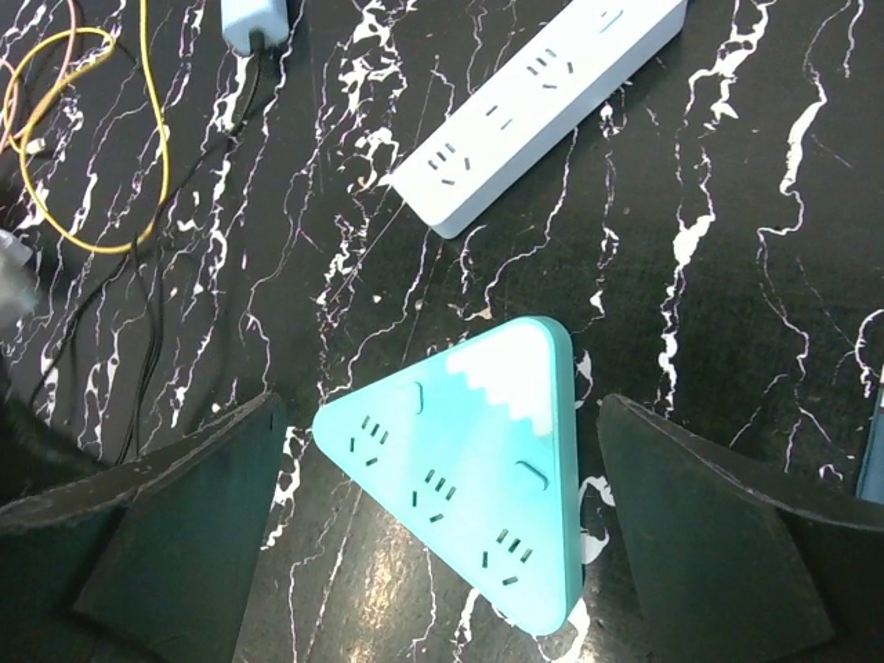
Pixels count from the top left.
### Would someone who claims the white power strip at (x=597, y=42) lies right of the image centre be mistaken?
no

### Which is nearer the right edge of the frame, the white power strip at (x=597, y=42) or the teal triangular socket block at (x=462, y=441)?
the white power strip

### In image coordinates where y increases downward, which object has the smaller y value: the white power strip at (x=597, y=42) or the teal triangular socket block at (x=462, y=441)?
the white power strip

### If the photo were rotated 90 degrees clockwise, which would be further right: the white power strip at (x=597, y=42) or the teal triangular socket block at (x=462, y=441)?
the white power strip

